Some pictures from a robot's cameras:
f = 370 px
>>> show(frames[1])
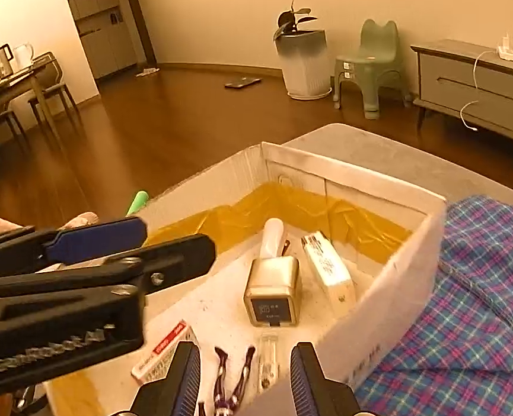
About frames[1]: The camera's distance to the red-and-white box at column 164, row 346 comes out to 292 mm.
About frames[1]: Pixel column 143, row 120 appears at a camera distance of 2708 mm.
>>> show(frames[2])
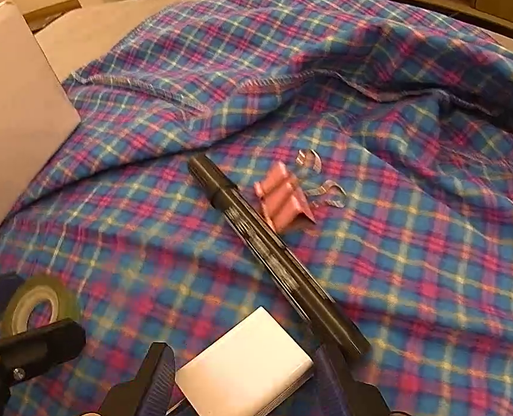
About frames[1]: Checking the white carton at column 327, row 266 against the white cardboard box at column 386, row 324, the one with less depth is the white cardboard box.
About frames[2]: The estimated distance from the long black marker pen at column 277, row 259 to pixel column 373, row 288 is 41 mm.
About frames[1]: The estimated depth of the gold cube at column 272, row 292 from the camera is 314 mm.
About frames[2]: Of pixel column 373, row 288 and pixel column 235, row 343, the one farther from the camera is pixel column 373, row 288.
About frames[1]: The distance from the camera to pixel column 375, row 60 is 1781 mm.
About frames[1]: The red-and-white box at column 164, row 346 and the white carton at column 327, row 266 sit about 160 mm from each other.
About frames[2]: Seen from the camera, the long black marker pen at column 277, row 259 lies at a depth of 144 mm.
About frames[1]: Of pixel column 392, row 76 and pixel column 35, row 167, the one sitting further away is pixel column 35, row 167.
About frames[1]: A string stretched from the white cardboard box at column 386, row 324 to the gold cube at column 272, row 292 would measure 109 mm.
